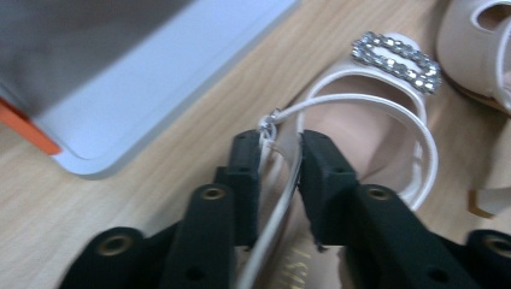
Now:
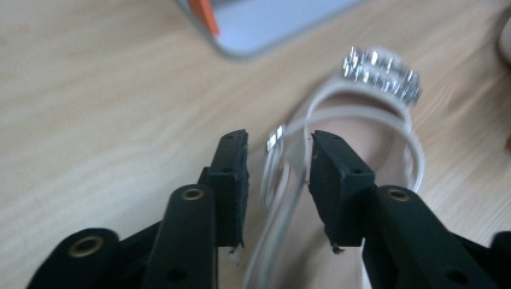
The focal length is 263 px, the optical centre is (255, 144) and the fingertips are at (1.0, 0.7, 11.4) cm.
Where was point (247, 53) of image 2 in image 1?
[120, 159]
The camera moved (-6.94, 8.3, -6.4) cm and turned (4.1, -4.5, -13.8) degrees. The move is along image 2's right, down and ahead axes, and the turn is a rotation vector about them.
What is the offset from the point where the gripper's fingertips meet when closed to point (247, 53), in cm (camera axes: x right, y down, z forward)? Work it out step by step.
Match in image 1: (120, 159)
Lens distortion: small
Without the rotation = (120, 159) rotated by (-4.1, 4.5, 13.8) degrees = (143, 148)
Shift in x = 143 − 247 = -104 px
Pixels from centre = 143 − 255 = -112 px
Depth = (focal length × move right − pixels from centre × move ahead) ÷ shift = (263 × (-6.94) − (-112) × (-6.4)) ÷ (-104) = (-1825.22 − 716.8) ÷ (-104) = -2542.02 ÷ (-104) = 24.4 cm
Right of the camera = (x − centre x) × depth ÷ focal length = (247 − 255) × 24.4 ÷ 263 = -0.7 cm
Down from the camera = (y − centre y) × depth ÷ focal length = (53 − 144) × 24.4 ÷ 263 = -8.4 cm
From the fingertips = (right, down, depth) − fingertips = (-0.7, -8.4, 24.4) − (1.0, 0.7, 11.4) = (-1.7, -9.1, 13.0) cm
Between the fingers? no
